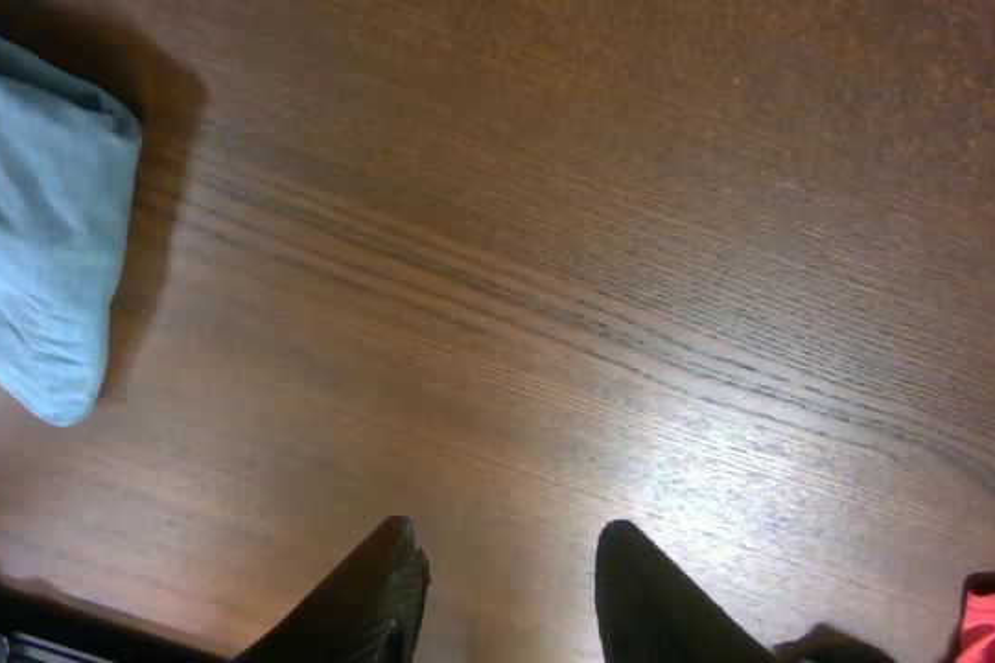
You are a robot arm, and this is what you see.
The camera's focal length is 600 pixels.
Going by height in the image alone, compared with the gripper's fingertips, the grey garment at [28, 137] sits higher.
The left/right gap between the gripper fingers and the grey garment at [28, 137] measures 17.3 cm to the left.
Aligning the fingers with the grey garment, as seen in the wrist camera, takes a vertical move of 4.6 cm up.
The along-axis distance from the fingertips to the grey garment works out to 15.0 cm.
